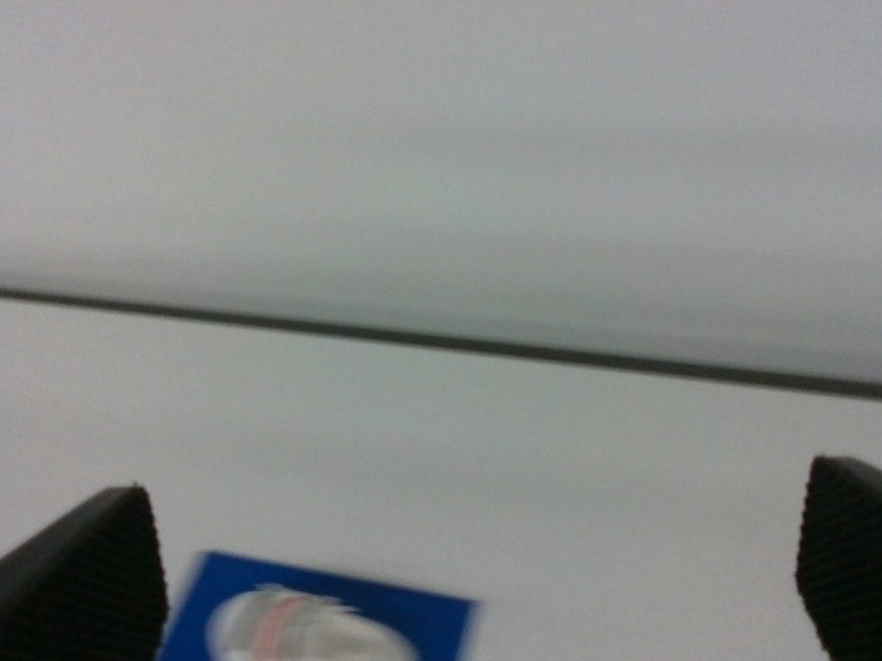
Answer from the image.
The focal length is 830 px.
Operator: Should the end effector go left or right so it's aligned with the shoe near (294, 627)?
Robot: left
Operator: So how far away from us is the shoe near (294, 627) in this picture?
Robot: 51.0 cm
